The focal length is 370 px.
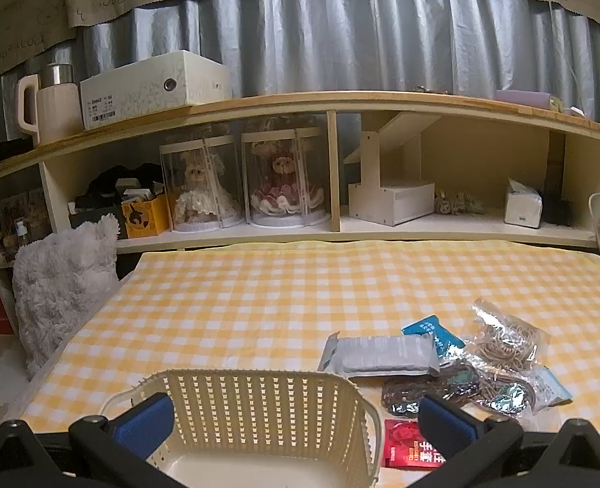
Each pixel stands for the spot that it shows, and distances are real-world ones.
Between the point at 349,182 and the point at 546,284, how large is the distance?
0.500 metres

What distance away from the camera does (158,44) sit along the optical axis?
0.938m

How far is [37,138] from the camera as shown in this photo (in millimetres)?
742

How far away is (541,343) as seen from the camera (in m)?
0.429

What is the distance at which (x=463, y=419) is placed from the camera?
0.312 ft

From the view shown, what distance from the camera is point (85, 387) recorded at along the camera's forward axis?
0.384m

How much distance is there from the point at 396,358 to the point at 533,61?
41.54 inches

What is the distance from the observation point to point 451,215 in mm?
861

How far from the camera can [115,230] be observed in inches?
29.89

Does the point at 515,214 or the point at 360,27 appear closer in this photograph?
the point at 515,214

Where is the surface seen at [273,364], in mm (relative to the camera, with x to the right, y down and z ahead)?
(-33, 146, 433)

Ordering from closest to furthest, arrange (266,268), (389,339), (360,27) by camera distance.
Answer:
(389,339), (266,268), (360,27)

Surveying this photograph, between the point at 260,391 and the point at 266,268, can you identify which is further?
the point at 266,268

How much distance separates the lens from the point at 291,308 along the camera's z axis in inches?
21.55

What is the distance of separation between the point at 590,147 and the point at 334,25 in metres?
0.757

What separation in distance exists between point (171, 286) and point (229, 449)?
0.375m

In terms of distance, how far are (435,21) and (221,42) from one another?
0.602m

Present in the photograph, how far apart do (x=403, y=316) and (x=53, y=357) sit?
20.90 inches

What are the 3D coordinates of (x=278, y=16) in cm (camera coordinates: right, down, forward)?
(-5.5, -64.1, 88.8)

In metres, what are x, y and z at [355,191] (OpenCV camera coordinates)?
(0.125, -0.121, 0.835)

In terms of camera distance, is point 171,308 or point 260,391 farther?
point 171,308

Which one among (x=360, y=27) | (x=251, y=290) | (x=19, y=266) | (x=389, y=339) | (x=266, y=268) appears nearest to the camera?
(x=389, y=339)

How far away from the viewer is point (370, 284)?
599 mm
